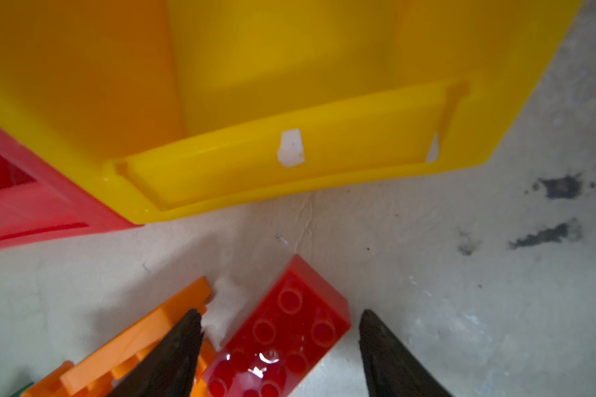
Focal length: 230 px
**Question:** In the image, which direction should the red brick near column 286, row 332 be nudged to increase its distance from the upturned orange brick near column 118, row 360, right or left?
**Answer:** right

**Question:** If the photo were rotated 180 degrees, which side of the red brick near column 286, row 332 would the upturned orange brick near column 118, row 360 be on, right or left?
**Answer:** right

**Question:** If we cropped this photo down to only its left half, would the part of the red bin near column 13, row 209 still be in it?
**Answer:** yes

